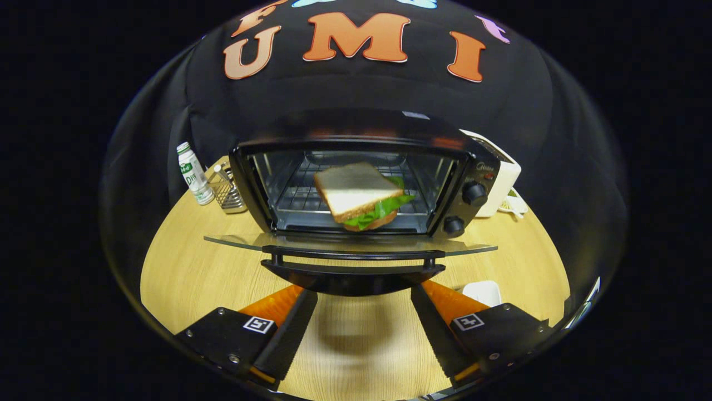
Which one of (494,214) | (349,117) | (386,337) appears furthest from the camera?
(494,214)

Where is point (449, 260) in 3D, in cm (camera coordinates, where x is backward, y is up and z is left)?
(-26.1, -9.9, -14.5)

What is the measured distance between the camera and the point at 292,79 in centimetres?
43.5

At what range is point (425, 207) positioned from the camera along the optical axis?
0.867ft

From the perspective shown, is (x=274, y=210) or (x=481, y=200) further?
(x=274, y=210)

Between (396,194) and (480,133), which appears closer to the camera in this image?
(396,194)

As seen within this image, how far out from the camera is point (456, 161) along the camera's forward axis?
7.04 inches

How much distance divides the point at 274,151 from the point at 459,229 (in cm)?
25.5

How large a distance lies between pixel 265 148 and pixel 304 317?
180 mm

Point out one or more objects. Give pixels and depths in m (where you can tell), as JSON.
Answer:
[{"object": "sandwich", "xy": [361, 195], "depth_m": 0.214}, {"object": "wire rack", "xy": [294, 195]}, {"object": "small white bottle", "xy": [195, 174]}, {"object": "white appliance", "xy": [504, 179], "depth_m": 0.261}, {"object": "small white dish", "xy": [483, 292], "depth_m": 0.180}, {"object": "wire basket", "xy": [228, 192]}]

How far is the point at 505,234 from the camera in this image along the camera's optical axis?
0.300 m

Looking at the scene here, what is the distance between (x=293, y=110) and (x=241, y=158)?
1.683 ft

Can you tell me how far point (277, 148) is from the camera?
0.536 ft

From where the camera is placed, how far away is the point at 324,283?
96 millimetres

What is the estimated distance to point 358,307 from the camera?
20.7 centimetres

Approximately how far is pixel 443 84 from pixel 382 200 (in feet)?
1.929

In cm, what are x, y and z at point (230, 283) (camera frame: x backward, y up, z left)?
(-21.0, -13.8, 20.9)

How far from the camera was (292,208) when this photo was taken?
272 millimetres
